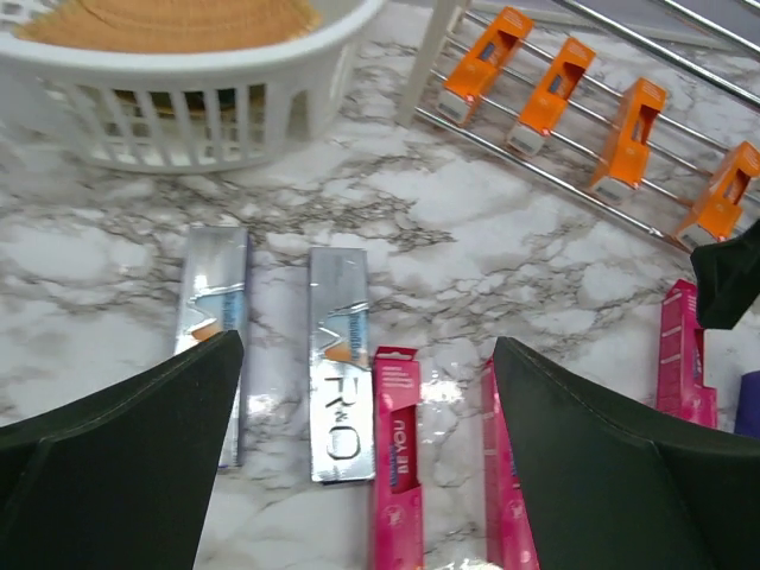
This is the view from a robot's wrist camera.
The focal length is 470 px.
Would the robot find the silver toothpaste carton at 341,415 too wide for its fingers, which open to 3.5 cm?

yep

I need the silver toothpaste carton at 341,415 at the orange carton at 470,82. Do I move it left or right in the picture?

right

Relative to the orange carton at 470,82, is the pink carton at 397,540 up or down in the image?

down

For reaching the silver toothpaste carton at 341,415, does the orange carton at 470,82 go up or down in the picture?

down

